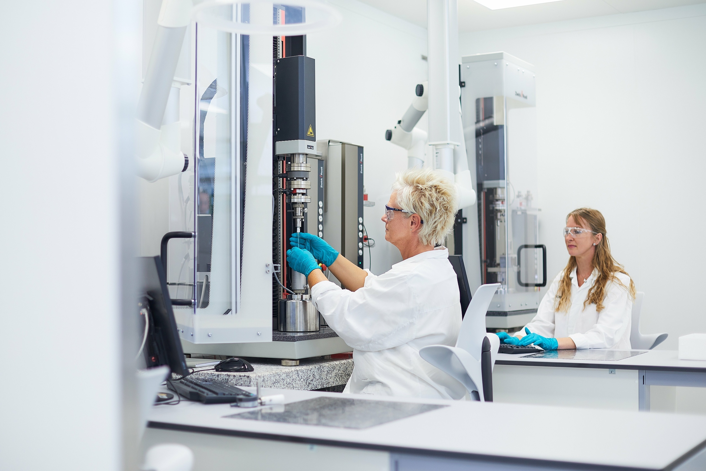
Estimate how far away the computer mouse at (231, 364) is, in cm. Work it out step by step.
Edges: (214, 367), (253, 368)
Physical size ≈ 12.9 cm
Size in the image = √((253 − 214)² + (368 − 367)²) = 39 px
Focal length ≈ 660 px
Distance = focal length × physical size / size in the image = 660 × 12.9 / 39 = 218.3 cm
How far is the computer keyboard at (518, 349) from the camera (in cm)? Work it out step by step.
Edges: (498, 349), (544, 350)
Physical size ≈ 20.2 cm
Size in the image = √((544 − 498)² + (350 − 349)²) = 46 px
Distance = focal length × physical size / size in the image = 660 × 20.2 / 46 = 289.8 cm
